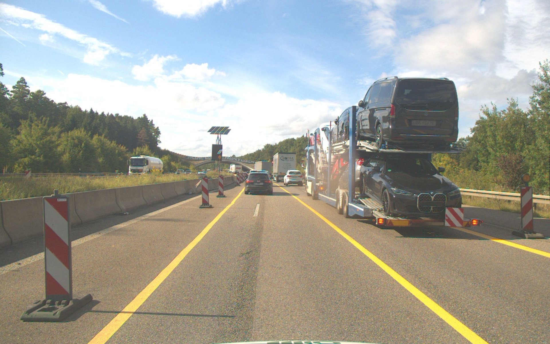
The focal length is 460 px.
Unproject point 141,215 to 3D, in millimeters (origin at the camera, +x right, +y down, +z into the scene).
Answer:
(-4637, 1472, 15486)

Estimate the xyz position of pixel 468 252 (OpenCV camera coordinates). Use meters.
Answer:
(3.71, 1.56, 9.07)

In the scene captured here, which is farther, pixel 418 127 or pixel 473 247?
pixel 418 127

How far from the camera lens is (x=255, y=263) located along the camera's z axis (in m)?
7.71

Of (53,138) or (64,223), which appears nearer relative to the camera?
(64,223)

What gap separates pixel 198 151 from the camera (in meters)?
19.1

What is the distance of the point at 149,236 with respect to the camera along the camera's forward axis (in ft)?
35.0

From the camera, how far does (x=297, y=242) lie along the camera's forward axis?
10.2m

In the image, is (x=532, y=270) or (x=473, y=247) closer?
(x=532, y=270)

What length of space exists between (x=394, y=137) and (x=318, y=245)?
3.48m

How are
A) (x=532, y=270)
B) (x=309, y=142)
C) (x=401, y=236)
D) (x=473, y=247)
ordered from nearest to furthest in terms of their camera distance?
(x=532, y=270), (x=473, y=247), (x=401, y=236), (x=309, y=142)

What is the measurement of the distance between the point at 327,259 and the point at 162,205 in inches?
513

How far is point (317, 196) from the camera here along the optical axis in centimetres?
2505

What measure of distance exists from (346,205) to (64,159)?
58.0 m

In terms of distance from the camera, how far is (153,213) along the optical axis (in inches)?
638

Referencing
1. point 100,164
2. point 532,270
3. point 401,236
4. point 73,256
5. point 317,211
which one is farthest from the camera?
point 100,164

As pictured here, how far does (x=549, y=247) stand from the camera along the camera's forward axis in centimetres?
986

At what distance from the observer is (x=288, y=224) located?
13177 mm

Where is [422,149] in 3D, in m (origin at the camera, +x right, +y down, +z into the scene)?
(3.63, -0.48, 11.71)

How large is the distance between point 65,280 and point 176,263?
9.03 feet

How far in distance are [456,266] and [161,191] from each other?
17887mm

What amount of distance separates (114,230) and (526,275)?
9.13 m

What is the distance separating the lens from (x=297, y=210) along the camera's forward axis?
59.8 feet
